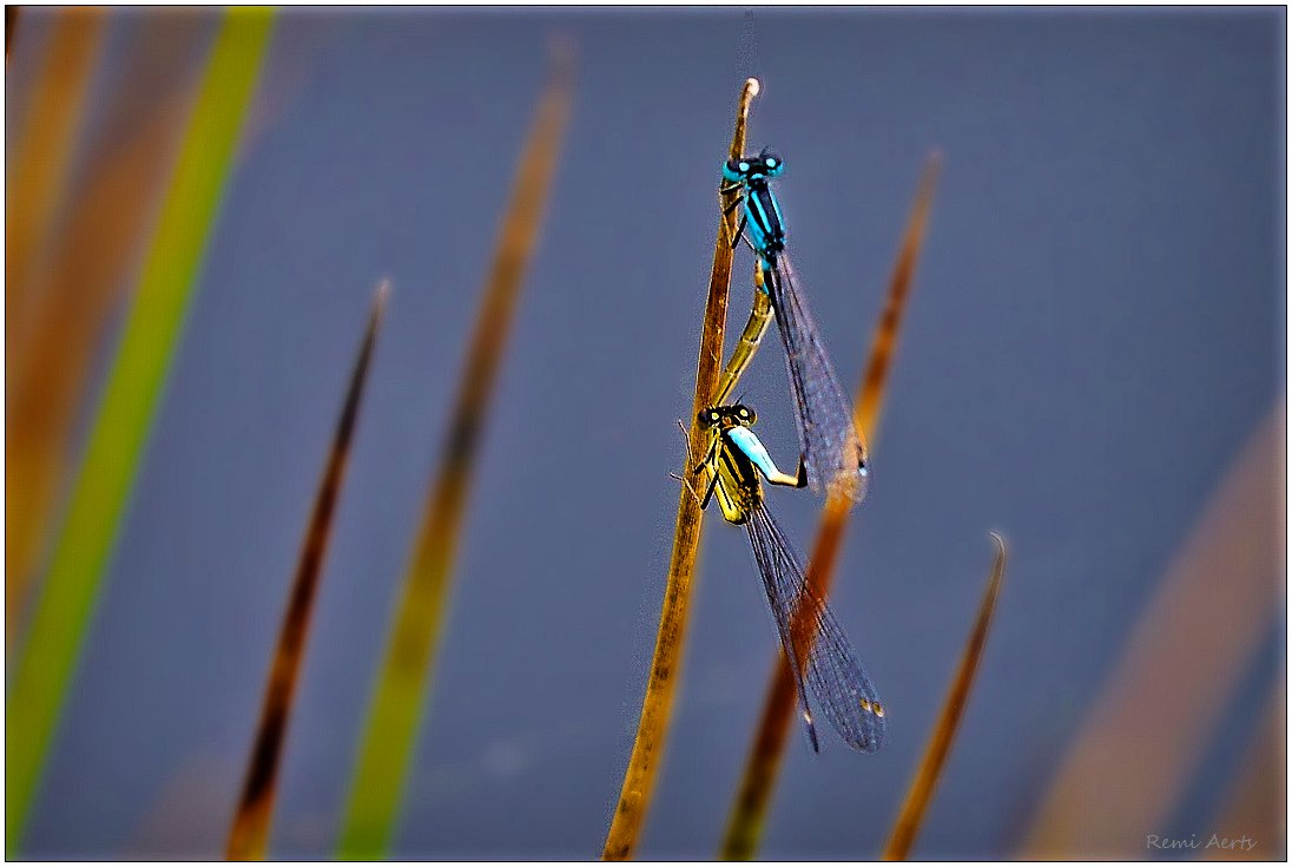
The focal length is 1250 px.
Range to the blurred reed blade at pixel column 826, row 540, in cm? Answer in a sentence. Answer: Along the camera's viewing axis, the blurred reed blade at pixel column 826, row 540 is 8.7 cm out.
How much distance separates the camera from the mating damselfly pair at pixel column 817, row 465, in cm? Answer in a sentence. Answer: The camera sees the mating damselfly pair at pixel column 817, row 465 at a depth of 8.3 cm.
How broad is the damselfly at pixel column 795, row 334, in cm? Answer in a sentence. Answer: To grasp the damselfly at pixel column 795, row 334, the gripper must open about 0.6 cm.
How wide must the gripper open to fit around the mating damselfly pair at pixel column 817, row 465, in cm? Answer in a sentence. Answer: Edge to edge, the mating damselfly pair at pixel column 817, row 465 spans 1.1 cm.
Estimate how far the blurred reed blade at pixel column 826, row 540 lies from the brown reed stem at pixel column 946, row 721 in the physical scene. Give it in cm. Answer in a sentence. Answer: The distance separating the brown reed stem at pixel column 946, row 721 and the blurred reed blade at pixel column 826, row 540 is roughly 1.4 cm.
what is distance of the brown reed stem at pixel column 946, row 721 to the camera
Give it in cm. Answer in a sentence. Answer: The picture puts the brown reed stem at pixel column 946, row 721 at a depth of 8.3 cm.
